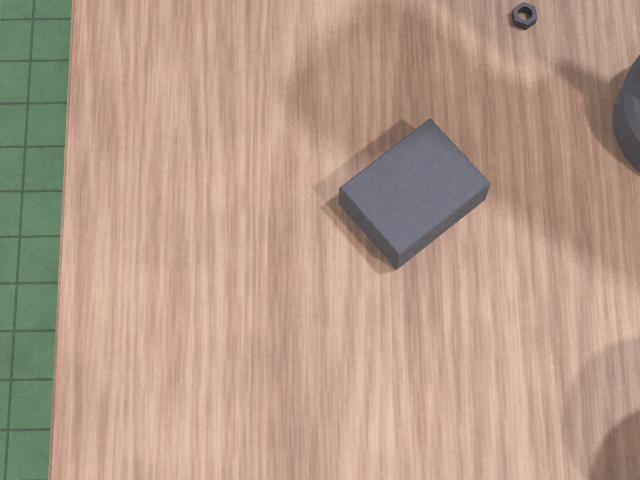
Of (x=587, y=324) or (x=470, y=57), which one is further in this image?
(x=470, y=57)

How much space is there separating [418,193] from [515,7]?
134 millimetres

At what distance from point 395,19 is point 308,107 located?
0.242 ft

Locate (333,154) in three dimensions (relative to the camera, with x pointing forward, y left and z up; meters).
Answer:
(0.727, -0.007, 0.047)

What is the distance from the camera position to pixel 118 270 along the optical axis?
0.705 m

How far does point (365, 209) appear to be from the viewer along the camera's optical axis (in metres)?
0.689

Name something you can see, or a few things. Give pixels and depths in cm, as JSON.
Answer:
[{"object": "box", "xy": [413, 193], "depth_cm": 69.2}]

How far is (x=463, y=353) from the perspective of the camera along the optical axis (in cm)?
69.1

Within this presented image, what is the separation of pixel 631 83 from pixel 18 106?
2.919 feet

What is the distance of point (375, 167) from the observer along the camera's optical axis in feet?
2.285

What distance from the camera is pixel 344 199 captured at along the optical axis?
700 millimetres

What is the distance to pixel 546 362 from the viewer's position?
68.9 centimetres

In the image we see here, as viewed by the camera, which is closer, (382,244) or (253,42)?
(382,244)

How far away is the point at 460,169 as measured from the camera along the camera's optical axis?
69.6cm

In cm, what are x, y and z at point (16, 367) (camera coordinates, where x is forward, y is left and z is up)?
(134.8, 30.9, -13.0)

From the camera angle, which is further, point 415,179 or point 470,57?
point 470,57

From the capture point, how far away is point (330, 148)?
72.8 centimetres
